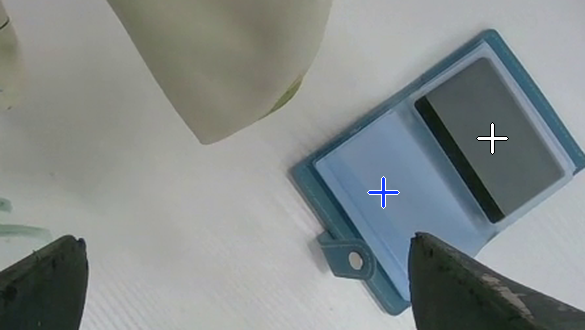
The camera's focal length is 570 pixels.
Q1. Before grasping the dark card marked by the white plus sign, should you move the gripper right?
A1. Yes

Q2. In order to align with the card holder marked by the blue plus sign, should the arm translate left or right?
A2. Right

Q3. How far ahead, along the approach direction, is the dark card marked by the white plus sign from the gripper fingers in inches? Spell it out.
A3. Six inches

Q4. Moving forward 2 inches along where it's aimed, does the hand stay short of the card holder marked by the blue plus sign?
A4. Yes

